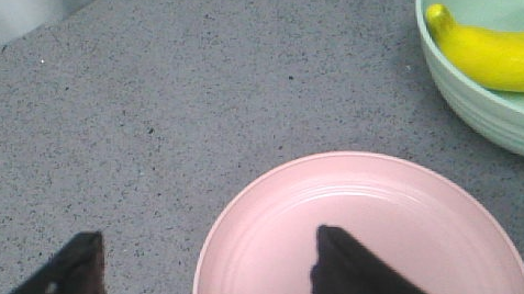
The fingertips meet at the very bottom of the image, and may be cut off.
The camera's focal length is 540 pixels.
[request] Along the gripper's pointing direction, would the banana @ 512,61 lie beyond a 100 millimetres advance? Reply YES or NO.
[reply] YES
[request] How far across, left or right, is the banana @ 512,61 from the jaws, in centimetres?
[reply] Right by 20.3 centimetres
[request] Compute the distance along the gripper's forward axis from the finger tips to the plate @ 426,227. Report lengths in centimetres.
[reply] 21.3 centimetres
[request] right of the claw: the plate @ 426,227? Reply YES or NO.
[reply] YES
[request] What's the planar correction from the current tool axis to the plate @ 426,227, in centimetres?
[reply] Right by 14.8 centimetres and down by 10.7 centimetres
